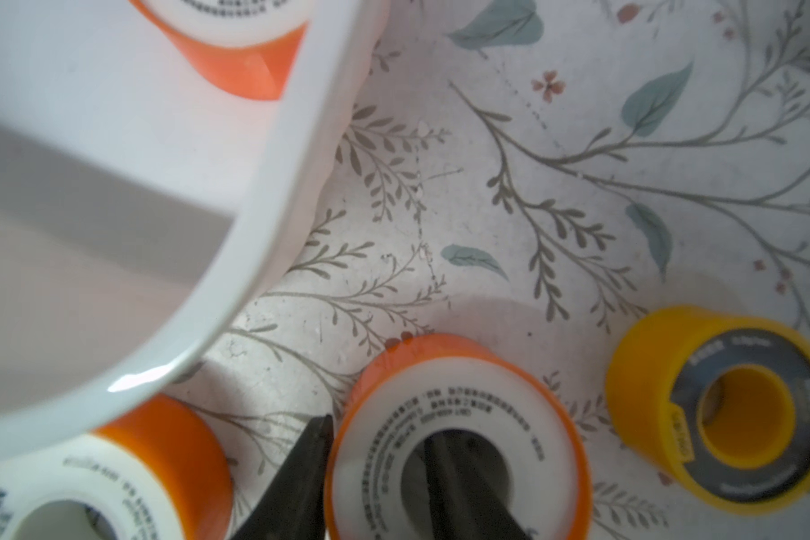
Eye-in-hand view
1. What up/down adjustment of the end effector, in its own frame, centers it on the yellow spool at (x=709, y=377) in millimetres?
up 20 millimetres
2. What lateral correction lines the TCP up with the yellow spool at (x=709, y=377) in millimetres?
right 98 millimetres
